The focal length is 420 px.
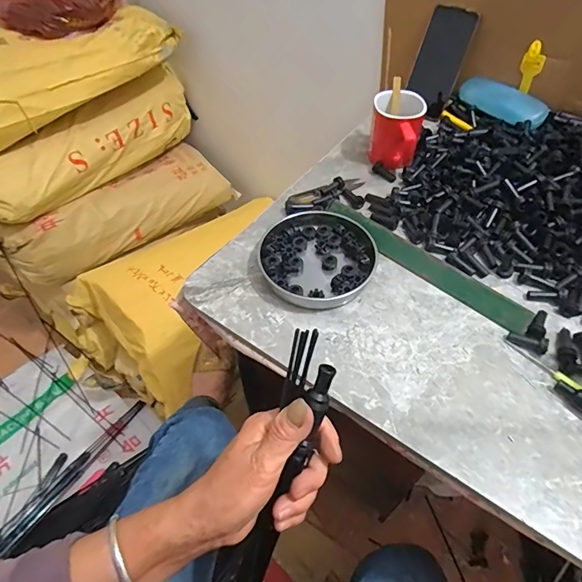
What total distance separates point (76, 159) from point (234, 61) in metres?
0.885

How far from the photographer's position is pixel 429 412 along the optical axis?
41.1 cm

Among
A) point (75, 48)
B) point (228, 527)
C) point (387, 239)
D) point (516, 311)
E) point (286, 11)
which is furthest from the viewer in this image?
point (286, 11)

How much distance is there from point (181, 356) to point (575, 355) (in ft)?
2.655

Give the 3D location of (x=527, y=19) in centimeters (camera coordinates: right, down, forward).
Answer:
(36.5, -41.9, 62.1)

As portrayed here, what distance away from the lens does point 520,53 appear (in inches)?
25.89

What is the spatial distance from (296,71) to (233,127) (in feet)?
1.210

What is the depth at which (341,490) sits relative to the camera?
3.481 ft

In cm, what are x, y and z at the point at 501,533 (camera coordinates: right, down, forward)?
(50.7, 58.1, 103.2)

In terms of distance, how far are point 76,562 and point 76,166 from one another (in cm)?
94.8

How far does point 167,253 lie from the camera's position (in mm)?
1153

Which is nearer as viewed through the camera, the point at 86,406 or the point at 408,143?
the point at 408,143

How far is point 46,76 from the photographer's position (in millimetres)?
920

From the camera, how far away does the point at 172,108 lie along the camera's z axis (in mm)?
1217

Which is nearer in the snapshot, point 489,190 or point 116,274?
point 489,190

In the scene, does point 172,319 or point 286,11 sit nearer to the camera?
point 172,319

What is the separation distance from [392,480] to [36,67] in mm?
1252

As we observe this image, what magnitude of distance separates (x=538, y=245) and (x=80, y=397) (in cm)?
132.9

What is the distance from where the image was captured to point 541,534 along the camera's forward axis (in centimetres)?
35.1

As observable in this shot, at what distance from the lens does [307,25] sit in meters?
1.574

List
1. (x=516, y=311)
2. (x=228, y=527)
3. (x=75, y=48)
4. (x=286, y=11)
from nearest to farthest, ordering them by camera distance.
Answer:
(x=228, y=527) < (x=516, y=311) < (x=75, y=48) < (x=286, y=11)

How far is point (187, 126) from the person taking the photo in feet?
4.249

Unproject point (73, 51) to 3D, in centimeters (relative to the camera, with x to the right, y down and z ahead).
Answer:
(-49.7, -54.8, 94.4)
